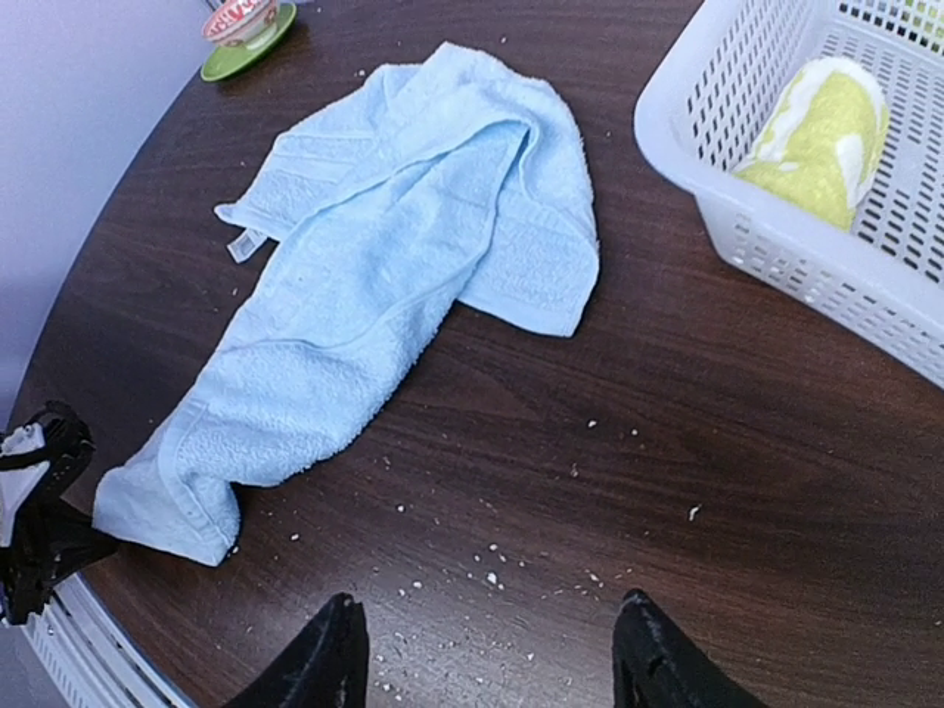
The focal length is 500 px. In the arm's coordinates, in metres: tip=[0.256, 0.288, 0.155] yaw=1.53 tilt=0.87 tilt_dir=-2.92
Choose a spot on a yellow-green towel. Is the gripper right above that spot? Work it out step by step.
Yellow-green towel: at (814, 155)
Where the gripper would land: (577, 583)
Gap right in the picture: about 0.141 m
Gap up in the picture: about 0.168 m
Picture right, in the arm's axes = (cos(yaw), sin(yaw)) = (cos(1.53), sin(1.53)) = (0.041, 0.999)
Picture up, in the arm's axes = (-sin(yaw), cos(yaw)) = (-0.999, 0.041)
Move = gap right * picture right + gap up * picture up = 0.141 * (0.041, 0.999) + 0.168 * (-0.999, 0.041) = (-0.162, 0.148) m
Target = tip + move = (0.256, 0.288) + (-0.162, 0.148) = (0.094, 0.436) m
Length of the move = sqrt((-0.162)^2 + 0.148^2) = 0.219 m
Lined up (within 0.02 m)? 0.219 >= 0.02, so no
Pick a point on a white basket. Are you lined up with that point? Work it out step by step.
White basket: at (873, 279)
Where the gripper would land: (577, 583)
Gap right in the picture: about 0.120 m
Gap up in the picture: about 0.082 m
Picture right, in the arm's axes = (cos(yaw), sin(yaw)) = (cos(1.53), sin(1.53)) = (0.041, 0.999)
Picture up, in the arm's axes = (-sin(yaw), cos(yaw)) = (-0.999, 0.041)
Move = gap right * picture right + gap up * picture up = 0.120 * (0.041, 0.999) + 0.082 * (-0.999, 0.041) = (-0.077, 0.123) m
Target = tip + move = (0.256, 0.288) + (-0.077, 0.123) = (0.179, 0.411) m
Length of the move = sqrt((-0.077)^2 + 0.123^2) = 0.145 m
Lined up (within 0.02 m)? 0.145 >= 0.02, so no
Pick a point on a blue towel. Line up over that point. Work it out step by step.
Blue towel: at (434, 188)
Where the gripper would land: (577, 583)
Gap right in the picture: about -0.062 m
Gap up in the picture: about 0.222 m
Picture right, in the arm's axes = (cos(yaw), sin(yaw)) = (cos(1.53), sin(1.53)) = (0.041, 0.999)
Picture up, in the arm's axes = (-sin(yaw), cos(yaw)) = (-0.999, 0.041)
Move = gap right * picture right + gap up * picture up = -0.062 * (0.041, 0.999) + 0.222 * (-0.999, 0.041) = (-0.224, -0.053) m
Target = tip + move = (0.256, 0.288) + (-0.224, -0.053) = (0.032, 0.235) m
Length of the move = sqrt((-0.224)^2 + (-0.053)^2) = 0.230 m
Lined up to begin with (within 0.02 m)? 0.230 >= 0.02, so no
